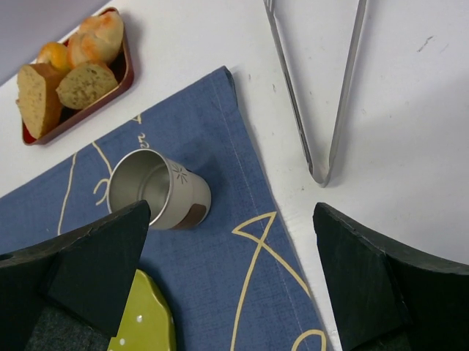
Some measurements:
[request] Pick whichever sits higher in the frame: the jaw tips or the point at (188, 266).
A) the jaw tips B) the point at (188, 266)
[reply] A
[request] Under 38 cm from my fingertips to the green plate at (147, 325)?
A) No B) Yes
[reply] B
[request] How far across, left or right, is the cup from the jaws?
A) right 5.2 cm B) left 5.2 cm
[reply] B
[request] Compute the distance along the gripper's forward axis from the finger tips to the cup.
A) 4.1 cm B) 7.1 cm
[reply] B
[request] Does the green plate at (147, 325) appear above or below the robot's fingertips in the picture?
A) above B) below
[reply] B
